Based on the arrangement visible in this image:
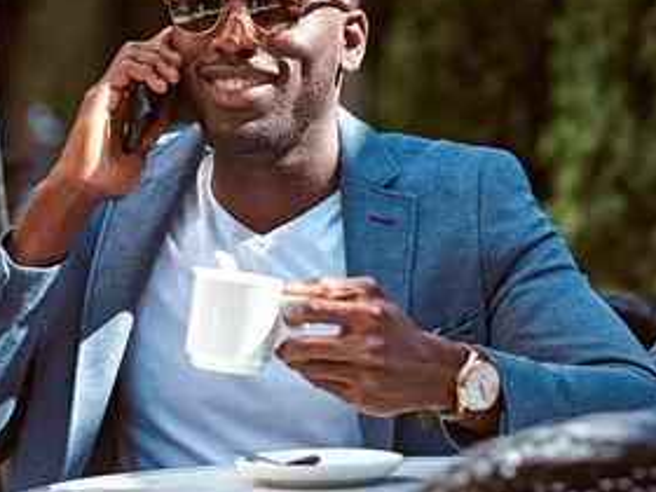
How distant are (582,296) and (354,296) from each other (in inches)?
18.8

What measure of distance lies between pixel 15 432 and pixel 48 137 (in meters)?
12.1

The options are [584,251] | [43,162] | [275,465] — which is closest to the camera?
[275,465]

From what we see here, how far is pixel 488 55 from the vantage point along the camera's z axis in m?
9.03

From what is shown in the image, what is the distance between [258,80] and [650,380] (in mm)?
553

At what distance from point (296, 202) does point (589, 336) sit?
42 cm

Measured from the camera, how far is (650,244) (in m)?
7.58

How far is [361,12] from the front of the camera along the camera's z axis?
9.58ft

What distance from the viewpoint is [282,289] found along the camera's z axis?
7.55ft

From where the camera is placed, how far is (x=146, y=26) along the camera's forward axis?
13016 mm

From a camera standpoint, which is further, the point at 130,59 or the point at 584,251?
the point at 584,251

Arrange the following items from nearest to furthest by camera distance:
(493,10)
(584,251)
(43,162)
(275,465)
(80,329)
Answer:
(275,465)
(80,329)
(584,251)
(493,10)
(43,162)

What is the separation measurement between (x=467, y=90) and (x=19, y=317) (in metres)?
6.32

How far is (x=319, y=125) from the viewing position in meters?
2.86

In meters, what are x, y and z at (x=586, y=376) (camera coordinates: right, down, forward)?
(0.27, 0.13, 2.54)

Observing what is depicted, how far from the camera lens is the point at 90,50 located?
15443 millimetres

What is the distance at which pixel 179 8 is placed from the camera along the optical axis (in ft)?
8.94

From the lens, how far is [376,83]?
10763 millimetres

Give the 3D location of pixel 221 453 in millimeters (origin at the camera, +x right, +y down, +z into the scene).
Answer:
(-120, 233, 2736)

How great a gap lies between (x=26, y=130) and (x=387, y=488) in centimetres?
1539

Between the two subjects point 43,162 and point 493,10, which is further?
point 43,162

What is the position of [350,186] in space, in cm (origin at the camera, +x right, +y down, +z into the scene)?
(3, -7, 281)
